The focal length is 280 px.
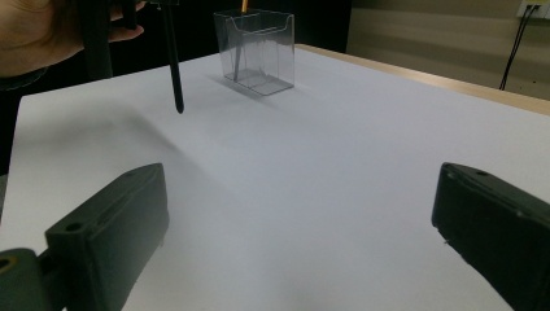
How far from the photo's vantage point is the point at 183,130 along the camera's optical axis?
336 millimetres

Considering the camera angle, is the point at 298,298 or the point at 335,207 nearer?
the point at 298,298

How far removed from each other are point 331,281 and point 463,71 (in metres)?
1.531

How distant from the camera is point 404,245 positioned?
0.183 meters

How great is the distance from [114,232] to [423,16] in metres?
1.662

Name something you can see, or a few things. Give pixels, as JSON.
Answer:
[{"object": "black handle", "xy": [174, 71]}]

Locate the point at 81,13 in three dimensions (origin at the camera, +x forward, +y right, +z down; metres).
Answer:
(0.270, -0.186, -0.137)

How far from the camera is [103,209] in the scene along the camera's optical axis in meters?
0.061

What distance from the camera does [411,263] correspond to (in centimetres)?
17.2

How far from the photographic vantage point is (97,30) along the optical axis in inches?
10.81

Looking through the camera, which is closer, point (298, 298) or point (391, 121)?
point (298, 298)

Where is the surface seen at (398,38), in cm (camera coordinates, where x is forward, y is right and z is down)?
(149.7, 66.5, -62.4)

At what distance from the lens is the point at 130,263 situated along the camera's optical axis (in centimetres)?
6.8

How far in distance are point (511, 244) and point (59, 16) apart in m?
0.377

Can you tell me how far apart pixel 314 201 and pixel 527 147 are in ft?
0.707

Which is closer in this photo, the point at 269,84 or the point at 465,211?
the point at 465,211

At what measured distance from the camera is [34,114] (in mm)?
411

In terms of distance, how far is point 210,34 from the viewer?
2.924ft
